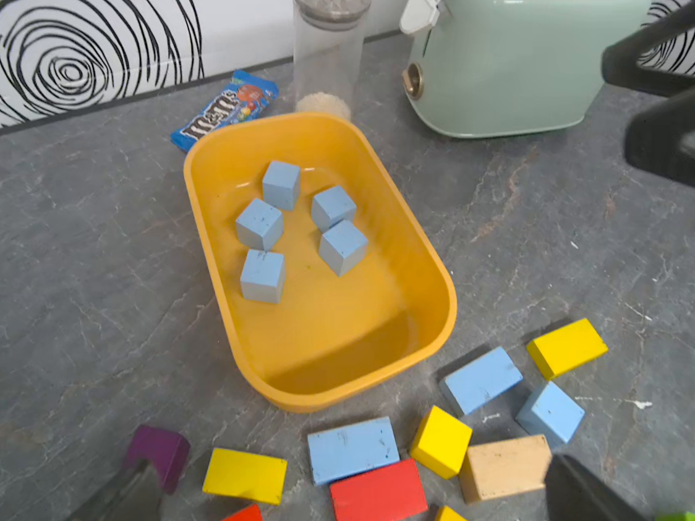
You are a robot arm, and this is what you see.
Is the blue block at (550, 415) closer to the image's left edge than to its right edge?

No.

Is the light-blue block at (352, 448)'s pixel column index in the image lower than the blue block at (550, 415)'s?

Yes.

